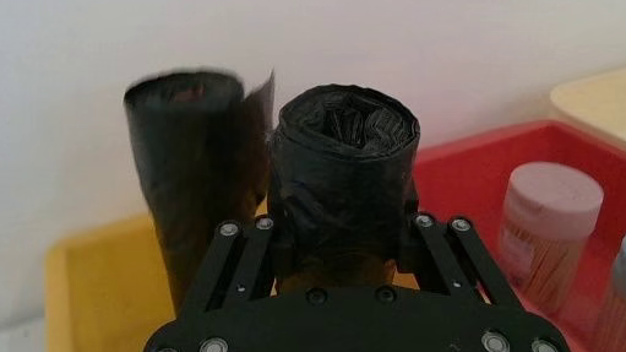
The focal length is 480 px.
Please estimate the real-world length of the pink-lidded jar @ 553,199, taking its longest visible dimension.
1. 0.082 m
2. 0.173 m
1
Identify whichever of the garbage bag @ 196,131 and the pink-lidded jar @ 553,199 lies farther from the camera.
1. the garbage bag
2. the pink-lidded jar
2
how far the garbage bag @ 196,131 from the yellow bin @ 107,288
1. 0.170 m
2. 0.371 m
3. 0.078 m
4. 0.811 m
1
